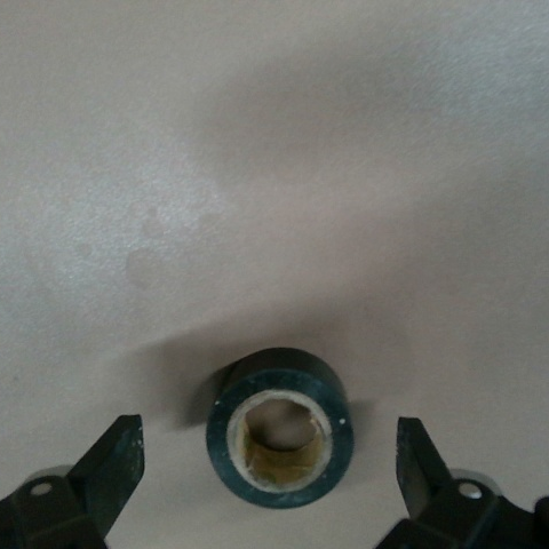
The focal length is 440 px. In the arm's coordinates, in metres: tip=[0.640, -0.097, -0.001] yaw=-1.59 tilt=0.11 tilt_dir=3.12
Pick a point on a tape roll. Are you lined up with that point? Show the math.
Tape roll: at (279, 428)
Spot straight below the gripper: (269, 447)
Offset right in the image ≈ 0.004 m
Offset up in the image ≈ 0.006 m
Image right, in the arm's axes = (cos(yaw), sin(yaw)) = (cos(-1.59), sin(-1.59)) = (-0.019, -1.000)
Image up, in the arm's axes = (-sin(yaw), cos(yaw)) = (1.000, -0.019)
Move = offset right × image right + offset up × image up = 0.004 × (-0.019, -1.000) + 0.006 × (1.000, -0.019) = (0.006, -0.004) m
Goal = tip + move = (0.640, -0.097) + (0.006, -0.004) = (0.646, -0.101) m
Distance to move = √(0.006² + (-0.004)²) = 0.007 m
Lined up (within 0.02 m)? 0.007 < 0.02, so yes
